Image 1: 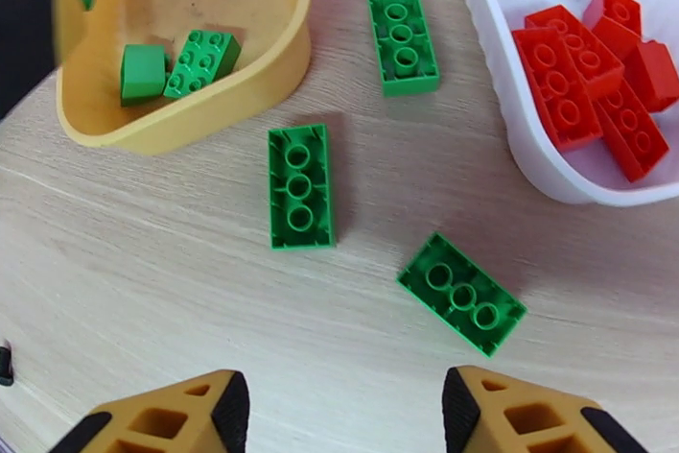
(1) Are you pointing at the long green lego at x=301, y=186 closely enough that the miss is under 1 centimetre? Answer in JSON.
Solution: {"answer": false}
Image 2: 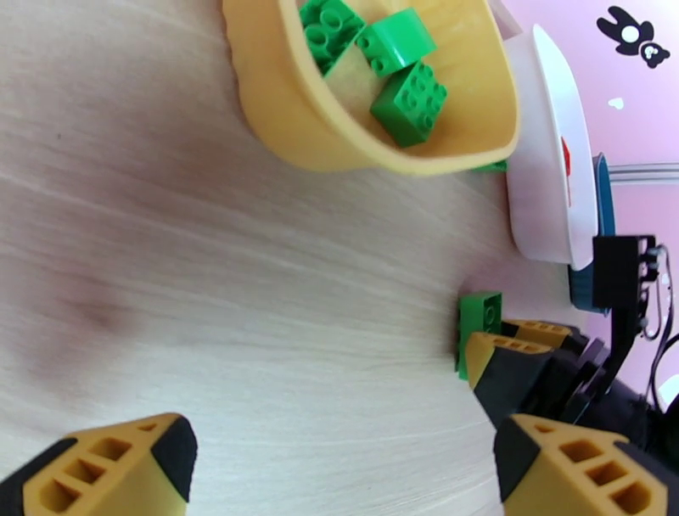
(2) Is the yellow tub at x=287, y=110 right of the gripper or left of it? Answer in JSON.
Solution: {"answer": "left"}
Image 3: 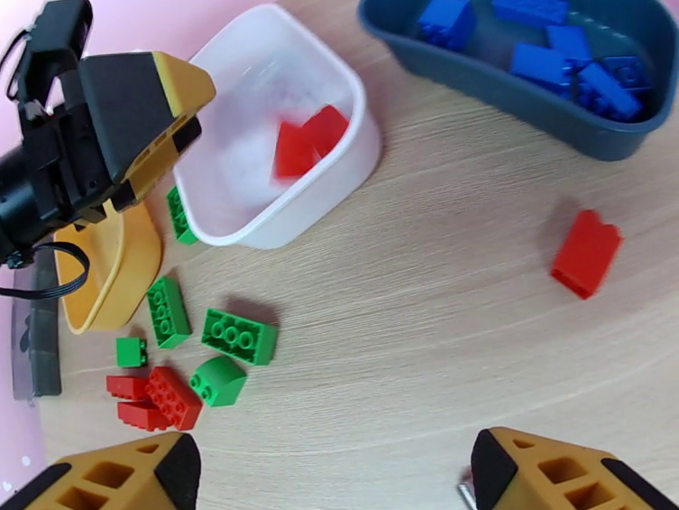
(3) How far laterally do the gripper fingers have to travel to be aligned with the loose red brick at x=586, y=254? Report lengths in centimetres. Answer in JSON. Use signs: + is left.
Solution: {"left_cm": -13.9}
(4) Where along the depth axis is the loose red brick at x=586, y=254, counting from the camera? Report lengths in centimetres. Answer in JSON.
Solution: {"answer_cm": 17.2}
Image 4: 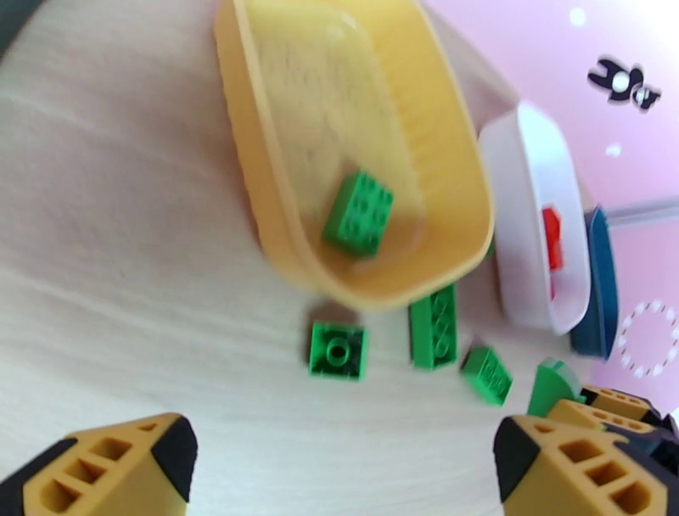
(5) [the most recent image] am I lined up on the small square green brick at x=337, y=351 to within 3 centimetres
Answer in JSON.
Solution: {"answer": false}
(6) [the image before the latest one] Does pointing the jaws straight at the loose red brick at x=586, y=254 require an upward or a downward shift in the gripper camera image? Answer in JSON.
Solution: {"answer": "up"}
